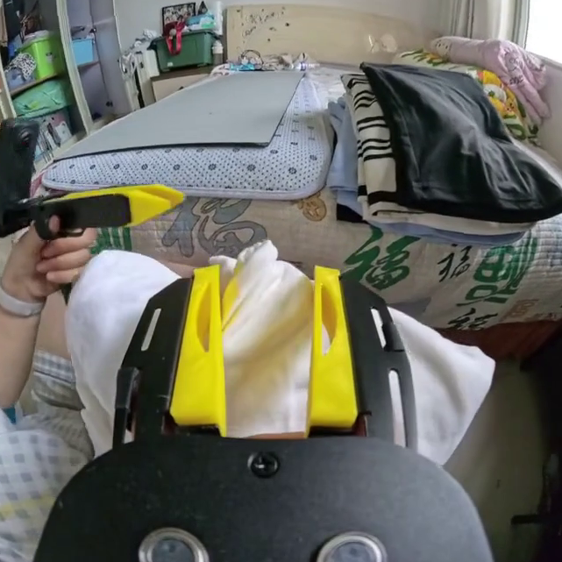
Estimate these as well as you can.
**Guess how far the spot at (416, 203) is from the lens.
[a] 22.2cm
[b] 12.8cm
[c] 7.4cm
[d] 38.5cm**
a

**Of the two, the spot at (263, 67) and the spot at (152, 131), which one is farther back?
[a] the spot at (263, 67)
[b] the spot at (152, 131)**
a

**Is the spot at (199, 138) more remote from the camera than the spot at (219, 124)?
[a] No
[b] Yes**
a

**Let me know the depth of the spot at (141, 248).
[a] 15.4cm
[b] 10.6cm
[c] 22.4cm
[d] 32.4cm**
d

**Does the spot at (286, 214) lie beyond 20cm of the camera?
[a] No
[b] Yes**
b

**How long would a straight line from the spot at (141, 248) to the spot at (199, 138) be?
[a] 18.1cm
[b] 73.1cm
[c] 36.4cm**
a

